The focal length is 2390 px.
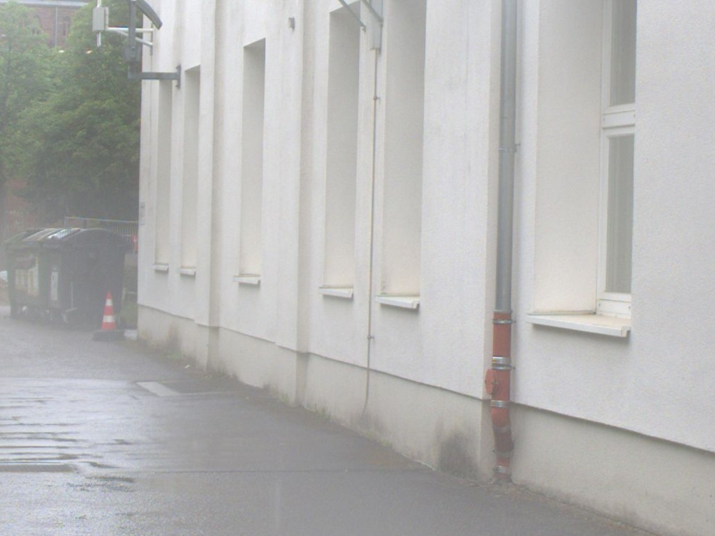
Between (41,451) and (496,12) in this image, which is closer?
(496,12)

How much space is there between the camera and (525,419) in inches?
586

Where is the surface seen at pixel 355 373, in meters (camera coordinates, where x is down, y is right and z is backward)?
(0.83, -0.02, -19.15)

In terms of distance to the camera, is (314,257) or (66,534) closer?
(66,534)

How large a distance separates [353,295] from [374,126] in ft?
4.93

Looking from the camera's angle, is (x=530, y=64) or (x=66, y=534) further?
(x=530, y=64)

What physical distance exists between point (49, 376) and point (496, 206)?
9.66m

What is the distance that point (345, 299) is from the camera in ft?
64.1

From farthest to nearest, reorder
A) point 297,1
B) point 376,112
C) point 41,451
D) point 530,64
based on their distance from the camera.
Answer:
point 297,1
point 376,112
point 41,451
point 530,64

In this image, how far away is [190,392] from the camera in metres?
22.3

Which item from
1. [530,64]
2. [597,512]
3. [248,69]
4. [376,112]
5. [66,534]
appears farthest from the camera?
[248,69]

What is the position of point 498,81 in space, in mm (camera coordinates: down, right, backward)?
(-1176, 892, -15187)

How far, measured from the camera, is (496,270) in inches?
598

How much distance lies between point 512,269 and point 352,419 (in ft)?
14.3

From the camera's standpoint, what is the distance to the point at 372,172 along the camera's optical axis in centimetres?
1968

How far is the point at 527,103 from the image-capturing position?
14748 mm

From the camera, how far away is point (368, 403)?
1861 cm

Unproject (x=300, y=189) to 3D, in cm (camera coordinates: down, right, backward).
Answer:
(-68, -50, -2097)

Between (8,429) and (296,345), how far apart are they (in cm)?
327

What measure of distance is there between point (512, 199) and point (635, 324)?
1.31 m

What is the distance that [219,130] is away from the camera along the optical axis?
25227 mm

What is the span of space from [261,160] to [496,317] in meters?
8.58

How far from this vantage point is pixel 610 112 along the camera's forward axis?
14.5 m
